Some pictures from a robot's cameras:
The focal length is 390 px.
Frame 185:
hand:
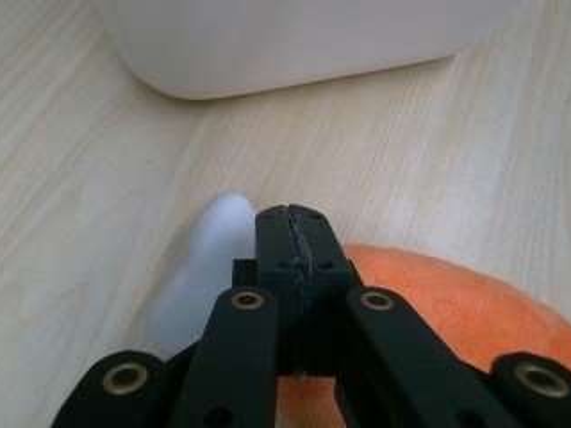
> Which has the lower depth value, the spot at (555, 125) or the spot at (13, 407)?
spot at (13, 407)
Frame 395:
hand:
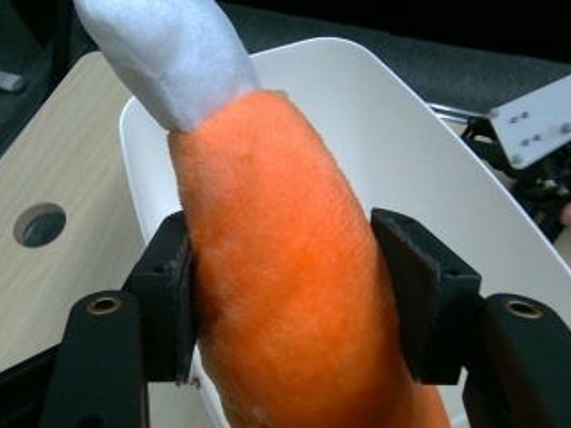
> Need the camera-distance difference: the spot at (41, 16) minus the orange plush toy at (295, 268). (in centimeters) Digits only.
119.8
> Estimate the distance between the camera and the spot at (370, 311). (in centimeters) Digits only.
8.6
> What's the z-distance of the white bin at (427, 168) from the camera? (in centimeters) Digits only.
27.0
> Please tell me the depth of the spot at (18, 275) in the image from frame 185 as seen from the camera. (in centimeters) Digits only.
13.1
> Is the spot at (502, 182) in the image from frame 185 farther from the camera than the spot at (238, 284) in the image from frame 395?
Yes.
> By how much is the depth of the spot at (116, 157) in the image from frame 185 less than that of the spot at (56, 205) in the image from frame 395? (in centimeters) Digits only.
21.5
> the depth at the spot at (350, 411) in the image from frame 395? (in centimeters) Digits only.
8.2
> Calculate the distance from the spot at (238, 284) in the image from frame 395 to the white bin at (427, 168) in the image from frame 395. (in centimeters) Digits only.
22.0
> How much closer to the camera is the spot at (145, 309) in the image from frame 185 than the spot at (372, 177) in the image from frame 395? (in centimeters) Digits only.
19.2
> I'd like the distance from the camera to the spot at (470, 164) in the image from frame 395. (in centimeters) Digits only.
23.9
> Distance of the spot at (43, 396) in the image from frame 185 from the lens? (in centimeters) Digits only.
12.1
